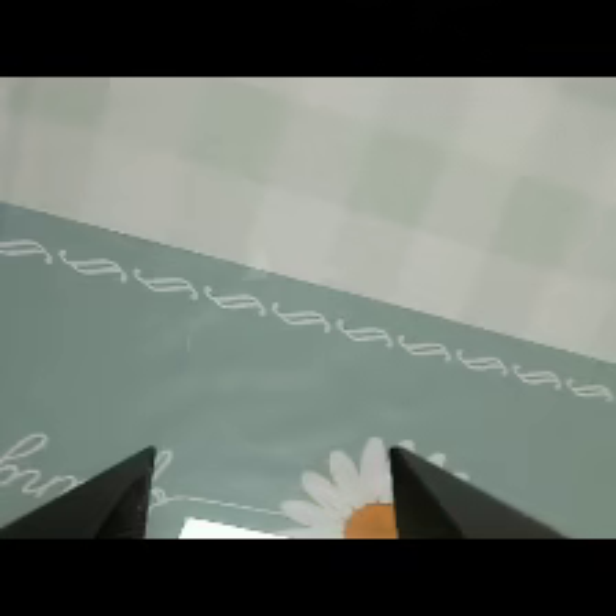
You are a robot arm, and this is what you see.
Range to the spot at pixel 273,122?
roughly 29.5 cm
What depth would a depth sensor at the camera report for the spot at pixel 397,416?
roughly 35.7 cm
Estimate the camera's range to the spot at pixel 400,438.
roughly 36.3 cm
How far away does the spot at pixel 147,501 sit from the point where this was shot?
roughly 18.5 cm
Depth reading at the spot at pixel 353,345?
roughly 33.9 cm
